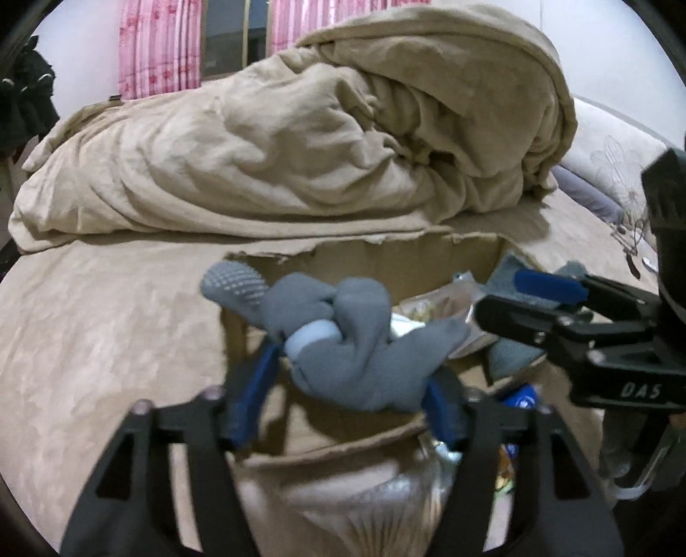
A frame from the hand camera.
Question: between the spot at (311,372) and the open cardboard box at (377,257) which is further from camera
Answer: the open cardboard box at (377,257)

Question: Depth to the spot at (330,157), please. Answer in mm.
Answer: 272 mm

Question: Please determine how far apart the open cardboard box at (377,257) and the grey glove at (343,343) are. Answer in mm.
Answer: 103 mm

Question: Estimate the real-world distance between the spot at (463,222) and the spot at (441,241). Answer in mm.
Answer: 224 mm

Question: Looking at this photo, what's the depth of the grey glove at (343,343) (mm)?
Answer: 103 mm

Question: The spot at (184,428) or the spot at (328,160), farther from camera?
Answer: the spot at (328,160)

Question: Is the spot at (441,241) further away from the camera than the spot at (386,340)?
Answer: yep

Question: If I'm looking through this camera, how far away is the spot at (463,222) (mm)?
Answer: 387 mm

